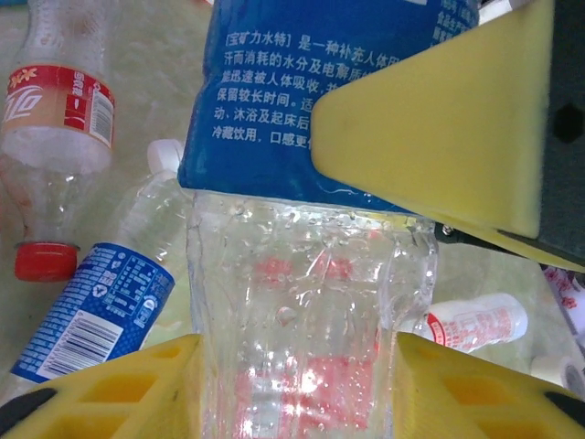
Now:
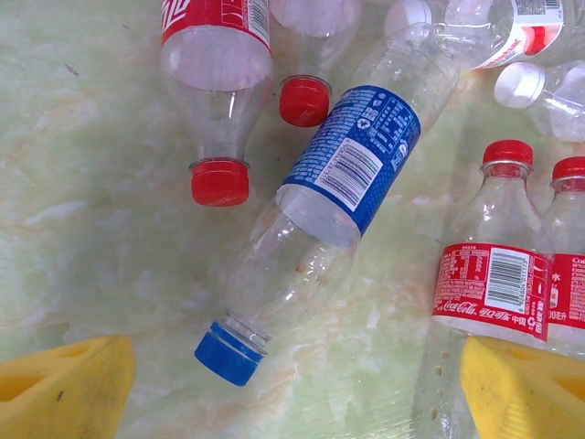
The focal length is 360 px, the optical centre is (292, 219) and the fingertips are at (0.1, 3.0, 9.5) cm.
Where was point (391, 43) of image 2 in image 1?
[141, 192]
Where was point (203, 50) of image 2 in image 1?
out of view
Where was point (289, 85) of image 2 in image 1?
[23, 250]
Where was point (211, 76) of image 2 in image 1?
out of view
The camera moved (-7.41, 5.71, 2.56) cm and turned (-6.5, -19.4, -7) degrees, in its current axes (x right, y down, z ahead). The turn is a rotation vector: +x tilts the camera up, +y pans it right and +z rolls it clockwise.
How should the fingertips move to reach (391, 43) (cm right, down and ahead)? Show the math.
Match in image 1: (141, 192)
Lens distortion: small
With the camera's turn undone = (141, 192) rotated by (6.5, 19.4, 7) degrees = (276, 144)
Disparity in x = 276 - 391 = -115 px
Pixels from centre = 276 - 292 = -16 px
Depth = (focal length × move right - pixels from centre × move ahead) / disparity = (360 × (-7.41) - (-16) × 2.56) / (-115) = (-2667.6 - (-40.96)) / (-115) = -2626.64 / (-115) = 22.8 cm
Right of the camera = (x - centre x) × depth / focal length = (391 - 292) × 22.8 / 360 = 6.3 cm
Down from the camera = (y - centre y) × depth / focal length = (43 - 219) × 22.8 / 360 = -11.1 cm
From the fingertips = (right, down, depth) - fingertips = (6.3, -11.1, 22.8) - (0.1, 3.0, 9.5) = (6.2, -14.1, 13.3) cm
Between the fingers? no
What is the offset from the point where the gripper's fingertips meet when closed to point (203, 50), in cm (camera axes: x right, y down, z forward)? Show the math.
Match in image 1: out of view, so can't triangulate
Depth by eye ≈ 18.0 cm
Right of the camera = (x - centre x) × depth / focal length = (203 - 292) × 18.0 / 360 = -4.5 cm
Down from the camera = (y - centre y) × depth / focal length = (50 - 219) × 18.0 / 360 = -8.4 cm
From the fingertips = (right, down, depth) - fingertips = (-4.5, -8.4, 18.0) - (0.1, 3.0, 9.5) = (-4.6, -11.4, 8.5) cm
Between the fingers? no
